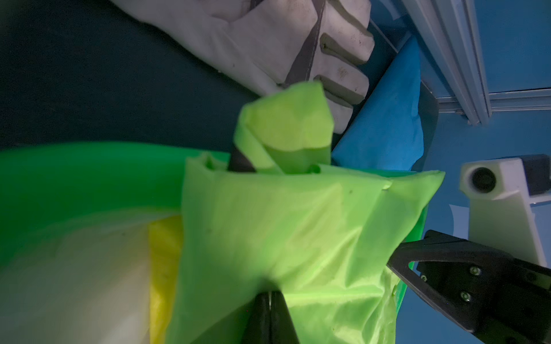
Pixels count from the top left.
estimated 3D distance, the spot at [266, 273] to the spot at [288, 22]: 16.4cm
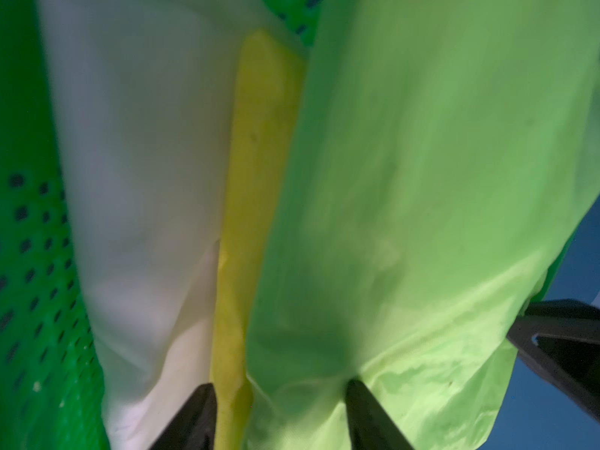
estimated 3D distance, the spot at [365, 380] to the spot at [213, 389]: 5.9cm
